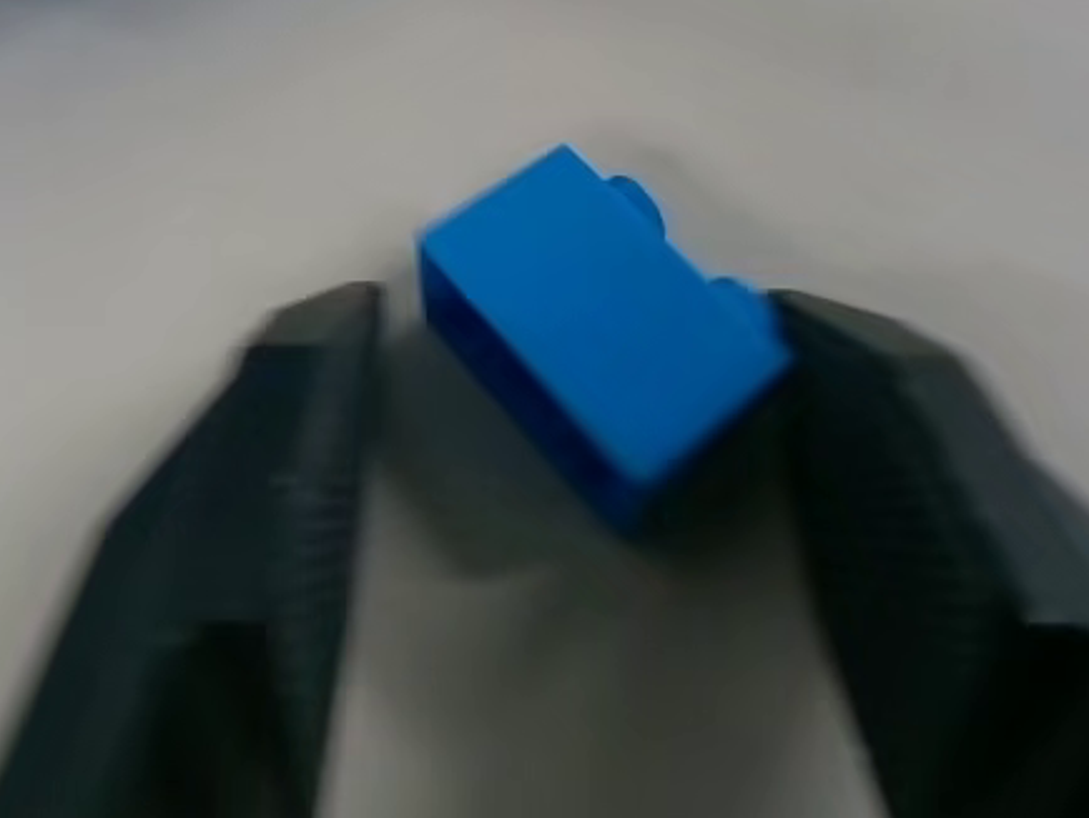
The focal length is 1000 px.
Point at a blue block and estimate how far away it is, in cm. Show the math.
Location: (621, 357)
Edges: (477, 201), (715, 439)
Size in pixels = √((715 − 477)² + (439 − 201)²) = 337 px
Actual size ≈ 3.3 cm
Distance from the camera = focal length × actual size / size in pixels = 1000 × 3.3 / 337 = 9.8 cm
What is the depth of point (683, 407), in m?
0.089
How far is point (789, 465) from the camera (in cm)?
10.1
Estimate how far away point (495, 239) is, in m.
0.098
